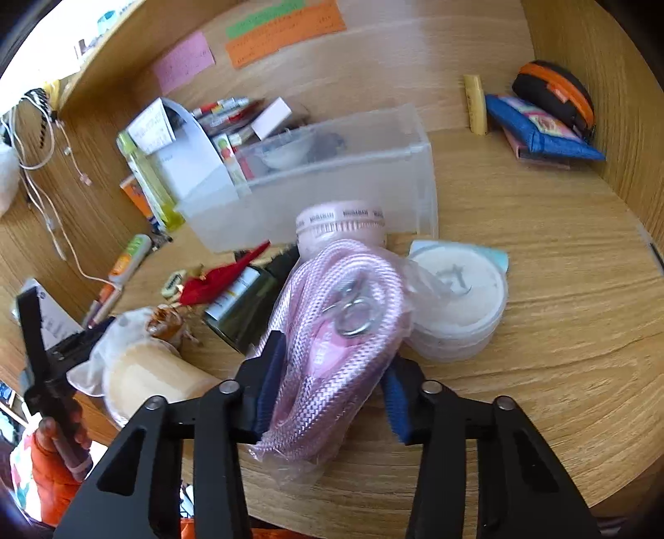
Looking through the camera, point [516, 117] is about 8.0 in away.
The z-distance from the camera to point [345, 484] is 3.7 in.
Between point [345, 484] and point [464, 93], the distance is 19.8 in.
Measured from the camera, point [242, 349] sits behind point [452, 355] by 1.5 in.
The camera depth at point [464, 93] is 11.8 in.
In terms of distance to the camera, between point [515, 124] and point [343, 321] the larger belongs to point [515, 124].
